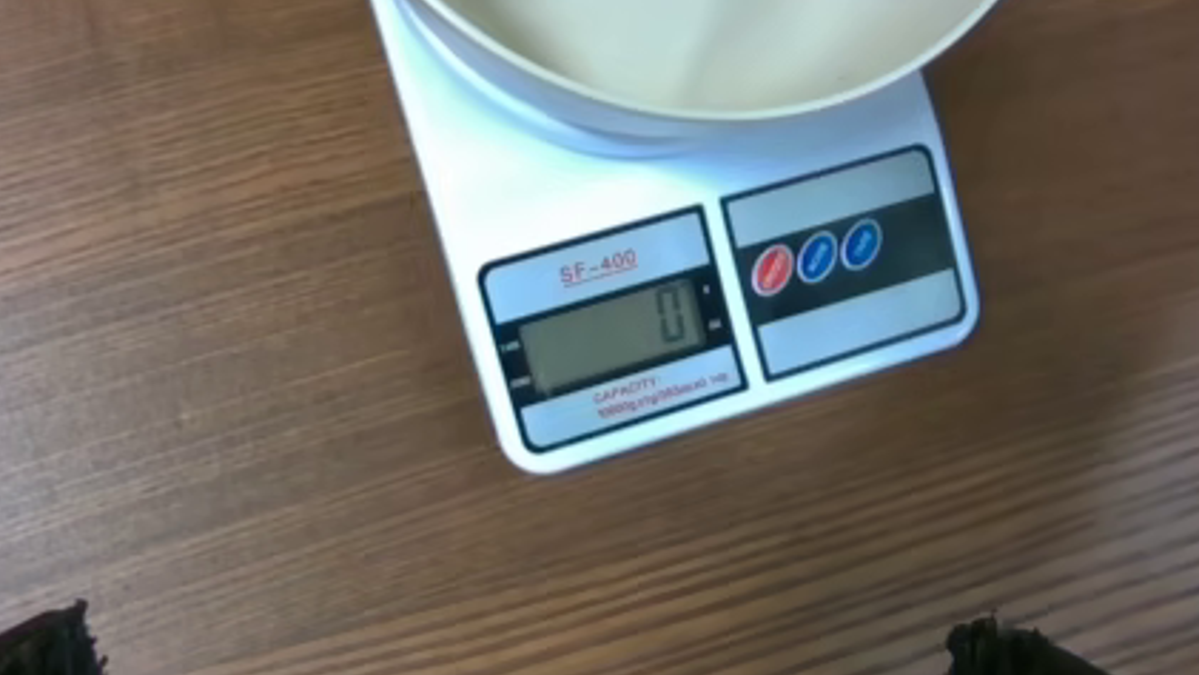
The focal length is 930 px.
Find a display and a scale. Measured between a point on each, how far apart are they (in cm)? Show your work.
Display: at (619, 334), depth: about 26.2 cm
Scale: at (713, 277), depth: about 26.6 cm
Offset in the image plane: about 3.2 cm
Depth offset = 26.6 - 26.2 = 0.4 cm
Straight-line distance = sqrt(offset in the image plane^2 + depth offset^2) = sqrt(3.2^2 + 0.4^2) = 3.2 cm
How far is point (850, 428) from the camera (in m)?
0.290
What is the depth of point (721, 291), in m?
0.267
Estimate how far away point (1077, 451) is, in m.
0.300
